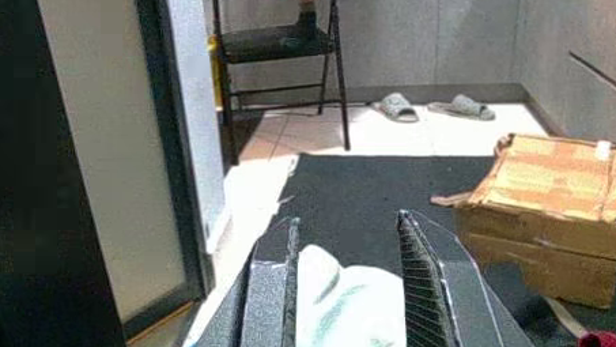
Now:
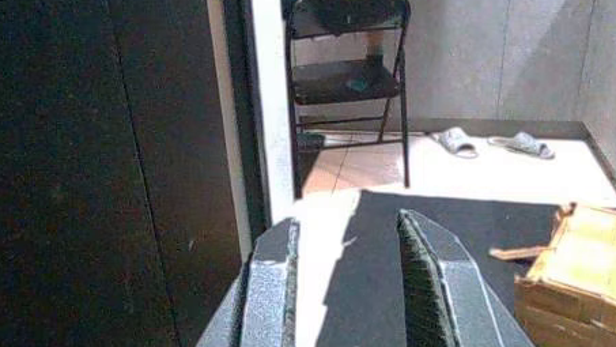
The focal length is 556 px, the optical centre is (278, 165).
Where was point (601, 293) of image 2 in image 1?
[542, 209]
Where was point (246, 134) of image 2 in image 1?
[155, 45]
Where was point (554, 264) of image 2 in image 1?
[494, 189]
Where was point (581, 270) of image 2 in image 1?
[521, 190]
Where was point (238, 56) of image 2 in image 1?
out of view
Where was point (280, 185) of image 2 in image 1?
[201, 119]
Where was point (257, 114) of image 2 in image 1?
[166, 25]
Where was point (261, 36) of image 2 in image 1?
out of view
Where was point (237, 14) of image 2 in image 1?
out of view
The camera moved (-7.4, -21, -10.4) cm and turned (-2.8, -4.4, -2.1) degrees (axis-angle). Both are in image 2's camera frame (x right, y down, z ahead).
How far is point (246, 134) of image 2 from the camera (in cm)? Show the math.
Match in image 1: (155, 45)
Lens distortion: small
Without the rotation = (155, 45) rotated by (2.8, 4.4, 2.1) degrees = (203, 14)
Disparity in y = 14 - 134 = -120 px
Pixels from centre = 14 - 165 = -151 px
Depth = (focal length * move down - pixels from centre * move ahead) / disparity = (556 * (-21) - (-151) * (-10.4)) / (-120) = (-11676 - 1570.4) / (-120) = -13246.4 / (-120) = 110.4 cm
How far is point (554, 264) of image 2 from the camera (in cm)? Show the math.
Match in image 1: (494, 189)
Lens distortion: small
Without the rotation = (494, 189) rotated by (2.8, 4.4, 2.1) degrees = (544, 171)
Disparity in y = 171 - 264 = -93 px
Pixels from centre = 171 - 165 = 6 px
Depth = (focal length * move down - pixels from centre * move ahead) / disparity = (556 * (-21) - 6 * (-10.4)) / (-93) = (-11676 - (-62.4)) / (-93) = -11613.6 / (-93) = 124.9 cm
